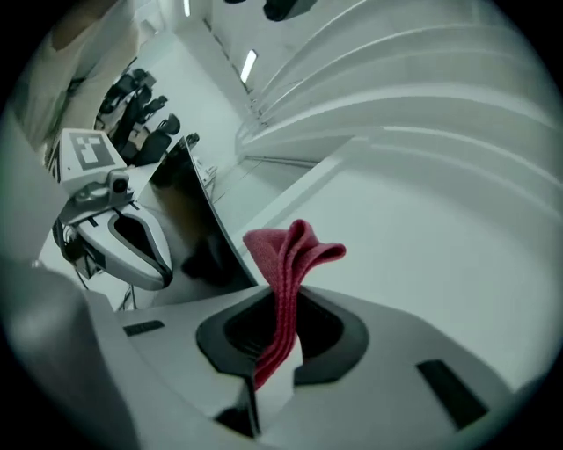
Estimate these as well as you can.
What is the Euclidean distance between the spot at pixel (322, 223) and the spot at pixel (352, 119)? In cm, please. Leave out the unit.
68.5

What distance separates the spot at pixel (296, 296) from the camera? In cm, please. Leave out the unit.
9.1

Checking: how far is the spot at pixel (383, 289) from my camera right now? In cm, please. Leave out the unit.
17.9

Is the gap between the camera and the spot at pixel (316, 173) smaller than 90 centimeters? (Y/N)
Y

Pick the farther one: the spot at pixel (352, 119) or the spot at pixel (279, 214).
spot at pixel (352, 119)

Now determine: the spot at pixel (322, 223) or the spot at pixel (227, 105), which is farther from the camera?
spot at pixel (227, 105)

